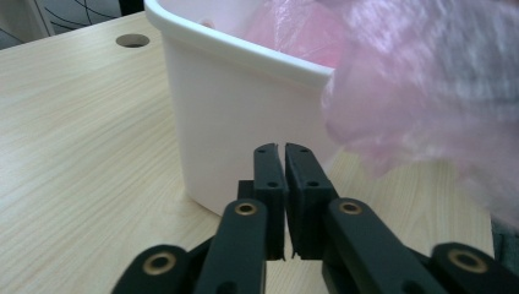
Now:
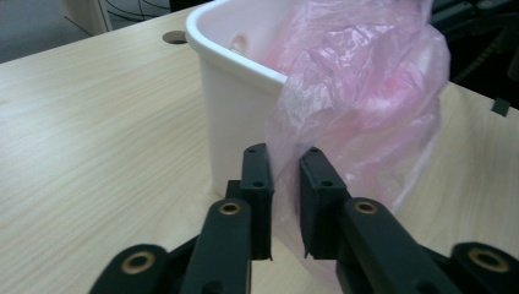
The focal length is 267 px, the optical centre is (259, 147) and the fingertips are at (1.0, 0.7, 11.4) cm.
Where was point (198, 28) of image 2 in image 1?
[161, 4]
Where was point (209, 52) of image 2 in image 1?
[178, 27]
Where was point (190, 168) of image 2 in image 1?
[158, 176]
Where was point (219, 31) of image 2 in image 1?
[186, 12]
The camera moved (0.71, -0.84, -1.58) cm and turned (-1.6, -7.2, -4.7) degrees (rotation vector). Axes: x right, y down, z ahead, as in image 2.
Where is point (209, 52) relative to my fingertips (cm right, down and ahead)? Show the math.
Same point in image 1: (178, 27)
Lens distortion: small
With the camera's turn undone = (178, 27) rotated by (1.6, 7.2, 4.7) degrees = (223, 17)
Disparity in y = 17 - 52 = -35 px
Pixels from centre = 17 - 147 = -130 px
Depth = (focal length × move down - pixels from centre × move ahead) / disparity = (267 × (-0.84) - (-130) × (-1.58)) / (-35) = (-224.28 - 205.4) / (-35) = -429.68 / (-35) = 12.3 cm
Right of the camera = (x - centre x) × depth / focal length = (209 - 259) × 12.3 / 267 = -2.3 cm
Down from the camera = (y - centre y) × depth / focal length = (52 - 147) × 12.3 / 267 = -4.4 cm
From the fingertips = (right, down, depth) - fingertips = (-2.3, -4.4, 12.3) - (1.0, 0.7, 11.4) = (-3.3, -5.1, 0.9) cm
If I closed now, would that point be between the fingertips? no
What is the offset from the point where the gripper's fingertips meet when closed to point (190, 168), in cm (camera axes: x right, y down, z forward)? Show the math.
Same point in image 1: (158, 176)
Lens distortion: small
With the camera's turn undone = (158, 176) rotated by (1.6, 7.2, 4.7) degrees = (193, 161)
Disparity in y = 161 - 168 = -7 px, too small to triangulate
Depth ≈ 27.2 cm
Right of the camera = (x - centre x) × depth / focal length = (190 - 259) × 27.2 / 267 = -7.0 cm
Down from the camera = (y - centre y) × depth / focal length = (168 - 147) × 27.2 / 267 = 2.1 cm
From the fingertips = (right, down, depth) - fingertips = (-7.0, 2.1, 27.2) - (1.0, 0.7, 11.4) = (-8.0, 1.4, 15.8) cm
If I closed now, would that point be between the fingertips? no
